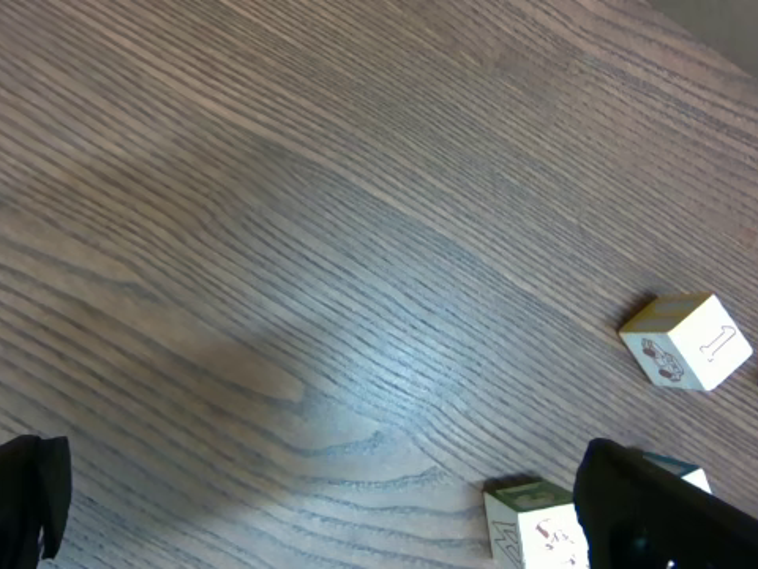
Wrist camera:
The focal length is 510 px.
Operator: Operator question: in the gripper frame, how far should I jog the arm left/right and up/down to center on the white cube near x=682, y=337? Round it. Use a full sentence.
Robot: To center the white cube near x=682, y=337 on the tool axis, the gripper moves 16 cm right and 4 cm down.
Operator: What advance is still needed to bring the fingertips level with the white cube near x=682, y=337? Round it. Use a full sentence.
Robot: The white cube near x=682, y=337 lies ahead of the gripper tips, along the gripper axis, by 11 cm.
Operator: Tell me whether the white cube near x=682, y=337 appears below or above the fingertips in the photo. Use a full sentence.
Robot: The white cube near x=682, y=337 appears above the fingertips in the photo.
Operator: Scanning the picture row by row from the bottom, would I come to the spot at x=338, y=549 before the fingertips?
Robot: Yes.
